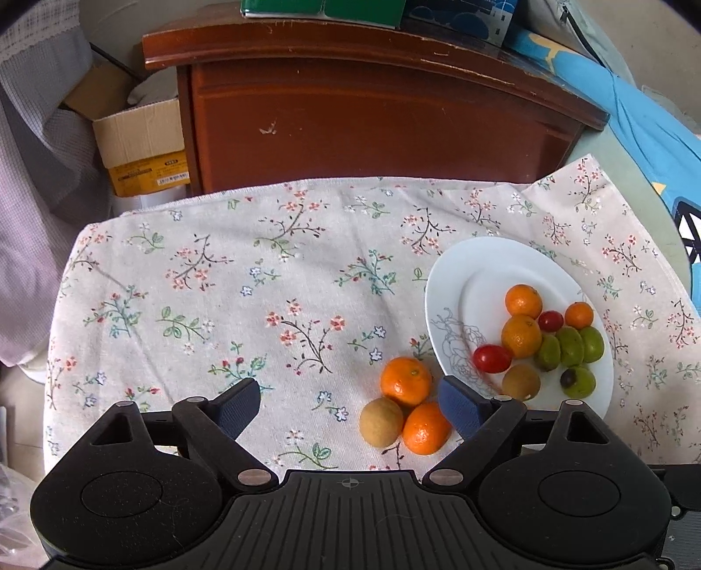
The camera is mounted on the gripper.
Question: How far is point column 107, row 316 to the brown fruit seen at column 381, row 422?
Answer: 0.210 m

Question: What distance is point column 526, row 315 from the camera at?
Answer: 0.230 m

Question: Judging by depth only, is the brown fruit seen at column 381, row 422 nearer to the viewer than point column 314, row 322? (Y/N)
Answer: Y

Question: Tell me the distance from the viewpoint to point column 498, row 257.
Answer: 0.290 m

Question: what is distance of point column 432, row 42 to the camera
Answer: 0.186 m

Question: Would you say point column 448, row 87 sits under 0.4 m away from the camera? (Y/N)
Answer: Y

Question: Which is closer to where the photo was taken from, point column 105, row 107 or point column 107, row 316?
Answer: point column 107, row 316

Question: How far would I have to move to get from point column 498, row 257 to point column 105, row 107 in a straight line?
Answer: 0.527 m

